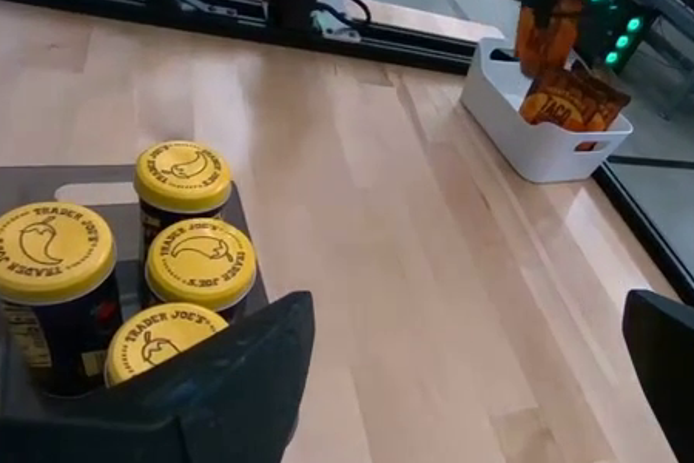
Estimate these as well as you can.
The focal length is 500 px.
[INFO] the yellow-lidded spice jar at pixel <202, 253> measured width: 5.0 centimetres
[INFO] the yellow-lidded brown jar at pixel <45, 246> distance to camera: 21.8 centimetres
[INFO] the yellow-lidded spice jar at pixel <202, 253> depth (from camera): 24.2 centimetres
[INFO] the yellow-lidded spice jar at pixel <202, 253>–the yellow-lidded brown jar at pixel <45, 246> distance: 6.4 centimetres
